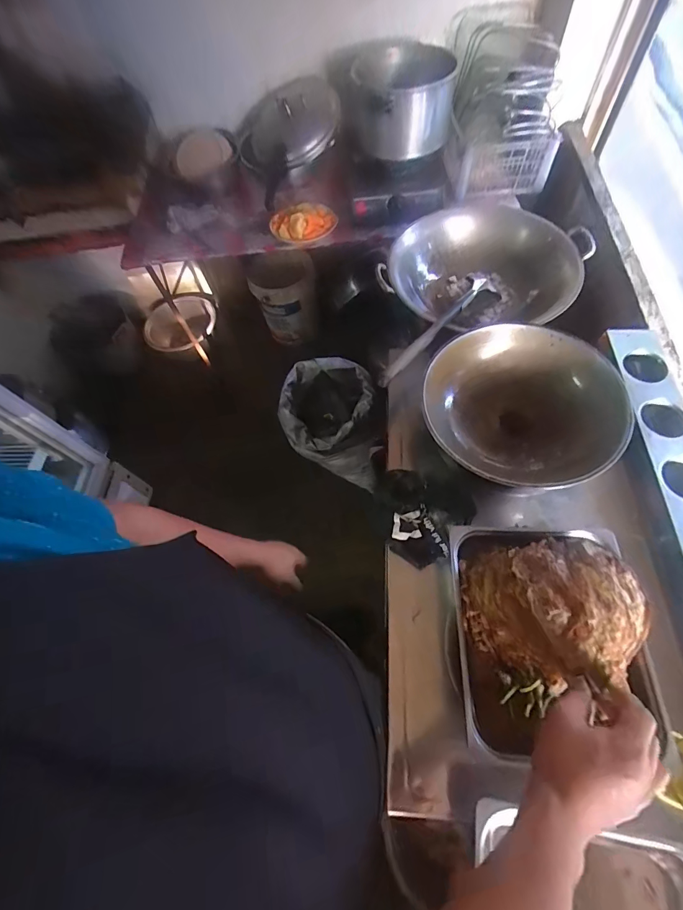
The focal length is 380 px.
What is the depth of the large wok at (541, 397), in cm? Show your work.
Edges: (422, 407), (633, 408)
Physical size ≈ 40.8 cm
Apparent size = √((633 - 422)² + (408 - 407)²) = 211 px
Distance = focal length · physical size / apparent size = 380 · 40.8 / 211 = 73.5 cm
